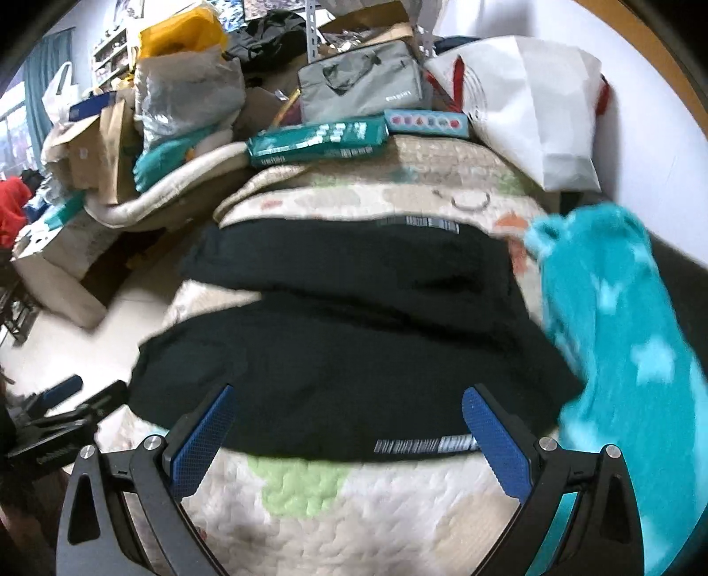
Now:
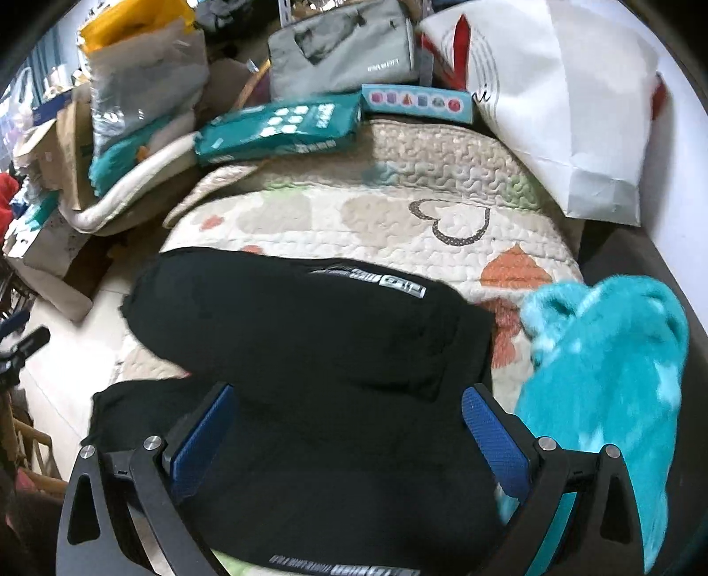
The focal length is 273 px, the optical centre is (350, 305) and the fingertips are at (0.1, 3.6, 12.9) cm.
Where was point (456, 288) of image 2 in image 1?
[479, 226]
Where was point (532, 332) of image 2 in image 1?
[534, 251]
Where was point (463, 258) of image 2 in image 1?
[477, 218]
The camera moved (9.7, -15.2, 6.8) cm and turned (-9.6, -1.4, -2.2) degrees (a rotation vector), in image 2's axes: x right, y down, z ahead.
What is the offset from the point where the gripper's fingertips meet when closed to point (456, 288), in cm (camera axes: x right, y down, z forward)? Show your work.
Match in image 1: (479, 226)
Lens distortion: too large to triangulate
Depth by eye ≈ 27.9 cm
Right of the camera ≈ 11.5 cm
Down from the camera ≈ -1.8 cm
From the fingertips = (right, down, depth) - fingertips = (11.5, -1.8, 27.9) - (0.1, 3.6, 12.9) = (11.4, -5.4, 15.0) cm
Between the fingers? no
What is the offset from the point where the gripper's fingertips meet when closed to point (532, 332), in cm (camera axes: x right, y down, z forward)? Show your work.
Match in image 1: (534, 251)
Lens distortion: too large to triangulate
Depth by eye ≈ 24.8 cm
Right of the camera ≈ 19.8 cm
Down from the camera ≈ 2.9 cm
From the fingertips = (right, down, depth) - fingertips = (19.8, 2.9, 24.8) - (0.1, 3.6, 12.9) = (19.7, -0.7, 11.9) cm
Between the fingers? no
